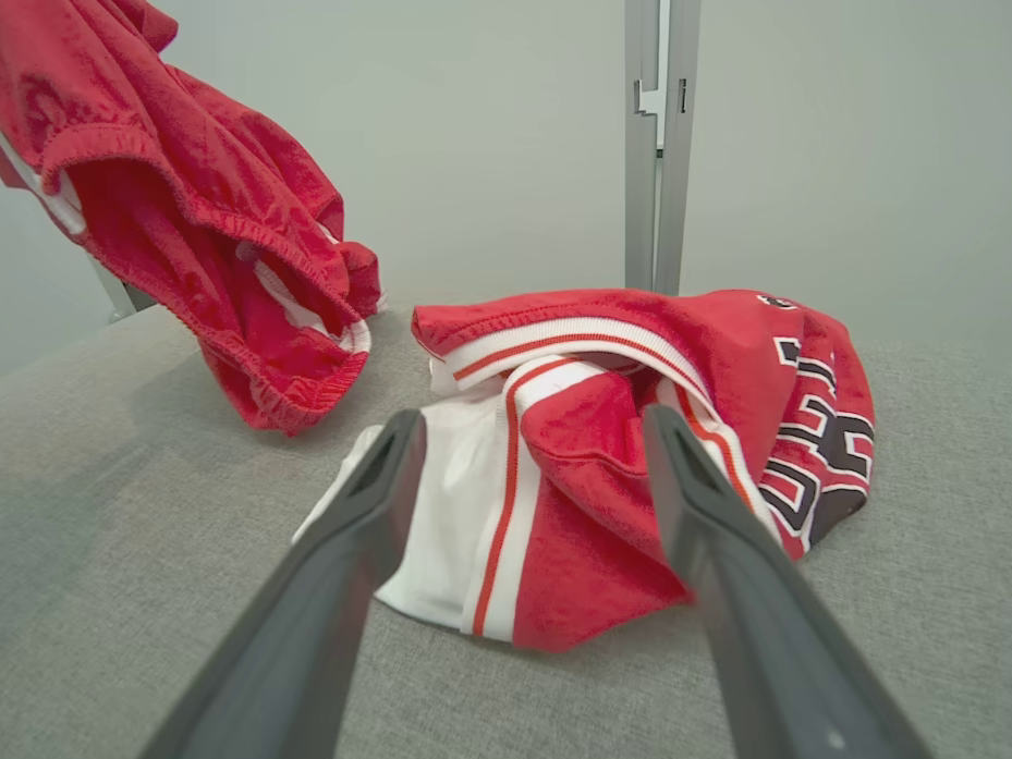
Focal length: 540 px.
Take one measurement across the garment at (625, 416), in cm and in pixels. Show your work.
Physical span ≈ 12.0 cm
Opposite edges: (624, 620), (627, 289)
Span in pixels = √((627 - 624)² + (620 - 289)²) = 331 px
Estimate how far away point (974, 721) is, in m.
0.154
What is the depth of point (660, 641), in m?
0.185
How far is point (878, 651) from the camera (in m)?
0.173
